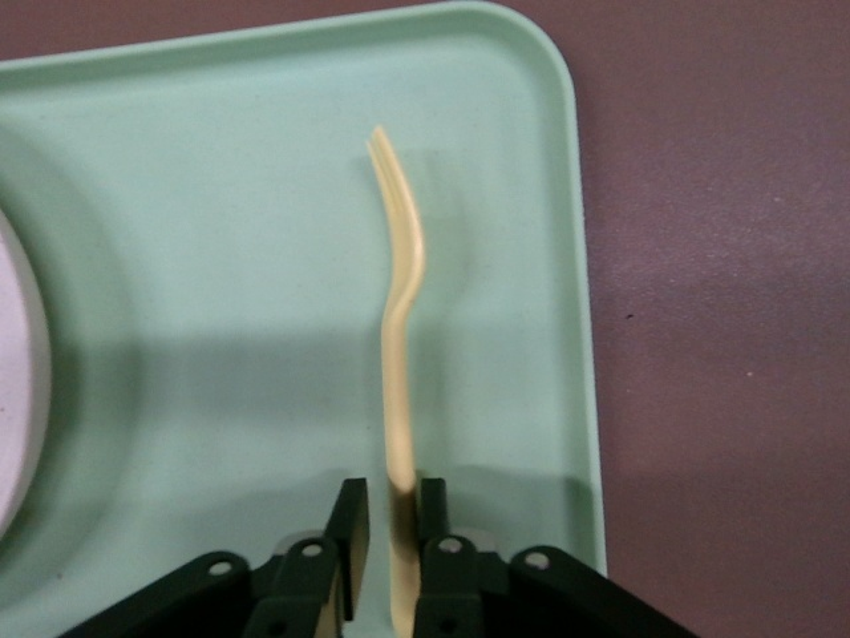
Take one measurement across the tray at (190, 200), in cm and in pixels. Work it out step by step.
Real size ~ 18.2 cm
Edge pixels: (52, 338), (587, 310)
Apparent size = sqrt((587 - 52)**2 + (338 - 310)**2) = 536 px
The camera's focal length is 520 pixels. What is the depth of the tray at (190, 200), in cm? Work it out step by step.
Distance = focal length * real size / apparent size = 520 * 18.2 / 536 = 17.7 cm
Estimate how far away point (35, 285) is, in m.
0.169
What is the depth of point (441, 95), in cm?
16.3
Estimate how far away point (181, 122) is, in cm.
17.3
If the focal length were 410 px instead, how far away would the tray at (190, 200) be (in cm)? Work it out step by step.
Distance = focal length * real size / apparent size = 410 * 18.2 / 536 = 13.9 cm
